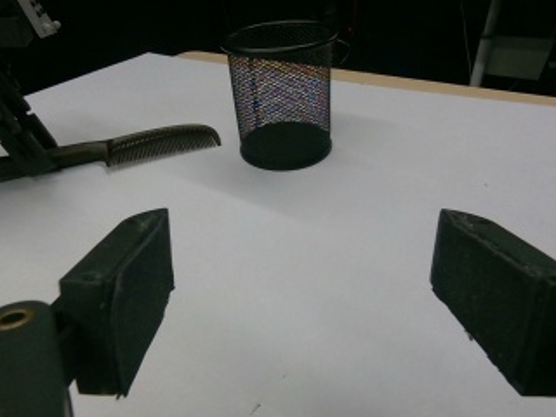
1. What's the difference between how far the point at [134, 169] is and how far the point at [315, 343] is from the camera?
A) 14.8 centimetres
B) 25.9 centimetres
A
2. Say which is more distant from the camera: the point at [541, 322] or the point at [268, 202].
A) the point at [268, 202]
B) the point at [541, 322]
A
3. Which one's further back, the point at [379, 225] or the point at [79, 200]?
A) the point at [379, 225]
B) the point at [79, 200]
B
4. camera to the point at [400, 134] distance pls
A) 325.7 centimetres
B) 155.0 centimetres
C) 35.1 centimetres
D) 73.8 centimetres
C
